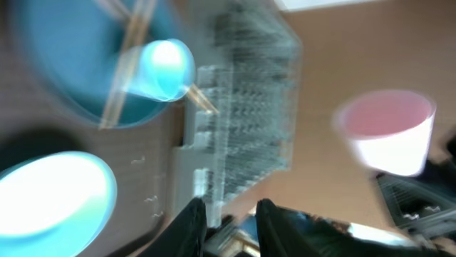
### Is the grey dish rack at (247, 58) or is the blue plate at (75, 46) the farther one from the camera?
the grey dish rack

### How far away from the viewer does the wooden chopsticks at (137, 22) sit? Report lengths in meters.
0.346 metres

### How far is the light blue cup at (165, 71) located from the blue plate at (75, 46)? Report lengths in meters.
0.109 metres

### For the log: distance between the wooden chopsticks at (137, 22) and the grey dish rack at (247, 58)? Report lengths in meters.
0.368 metres

